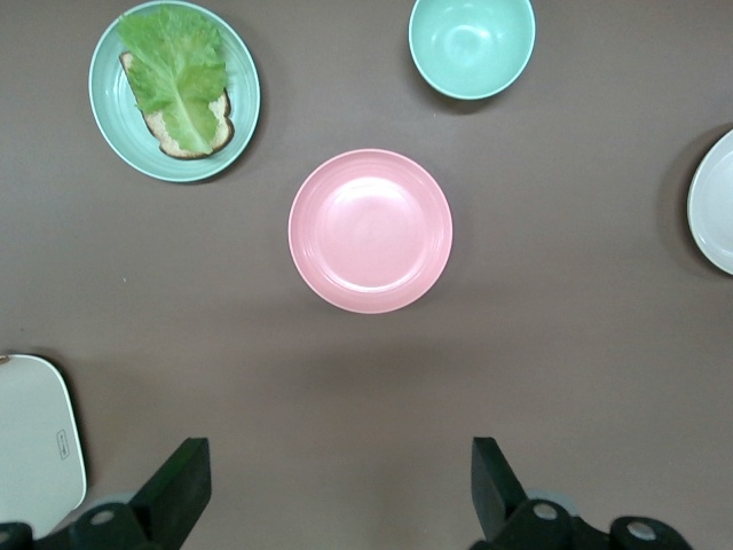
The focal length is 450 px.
The real width of the pink plate located at column 370, row 232 is roughly 20 centimetres.
From the lens, the pink plate located at column 370, row 232 is about 55 centimetres away.
As the crow flies, the blue plate located at column 472, row 46 to the pink plate located at column 370, row 232 is 24 centimetres.
